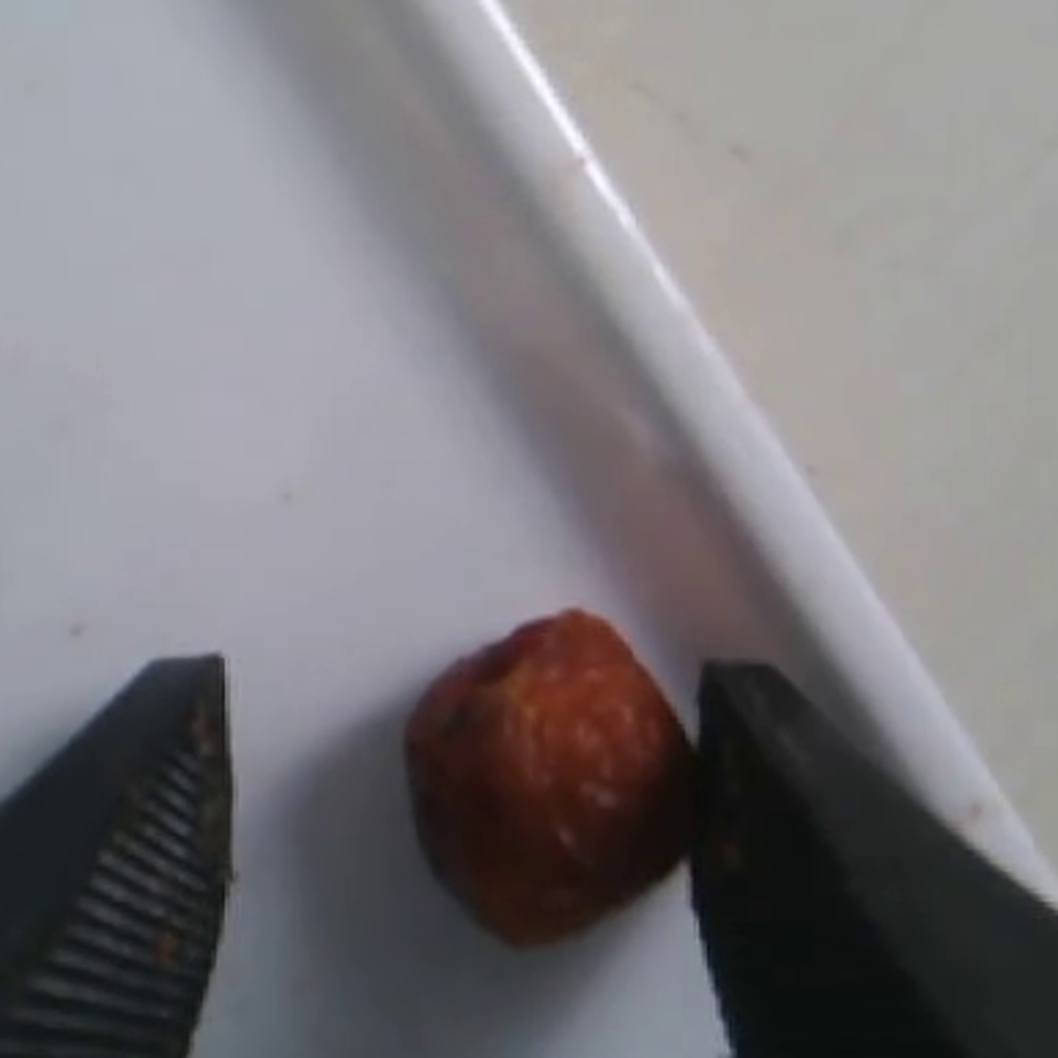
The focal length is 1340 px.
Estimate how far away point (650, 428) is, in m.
0.127
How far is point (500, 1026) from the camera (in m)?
0.132
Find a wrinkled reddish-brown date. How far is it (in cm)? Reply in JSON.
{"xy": [552, 760], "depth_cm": 10.6}
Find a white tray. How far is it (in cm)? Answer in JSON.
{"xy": [100, 215], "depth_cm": 12.3}
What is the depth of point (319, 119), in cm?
12.3
